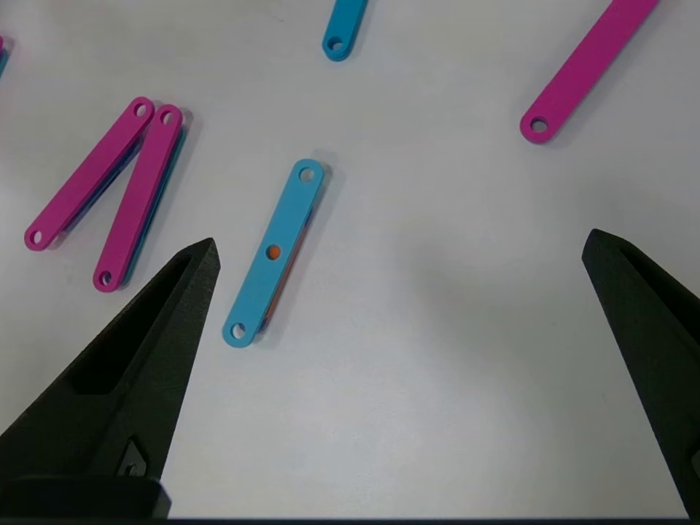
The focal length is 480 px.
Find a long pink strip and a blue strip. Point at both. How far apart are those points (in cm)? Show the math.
Long pink strip: pixel (162, 135), depth: about 30.7 cm
Blue strip: pixel (343, 26), depth: about 29.5 cm
Difference across the image: about 13.5 cm
Depth difference = 30.7 - 29.5 = 1.2 cm
Total distance = sqrt(difference across the image^2 + depth difference^2) = sqrt(13.5^2 + 1.2^2) = 13.6 cm
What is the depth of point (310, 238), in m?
0.288
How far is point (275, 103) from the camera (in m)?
0.307
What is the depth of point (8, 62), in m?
0.362
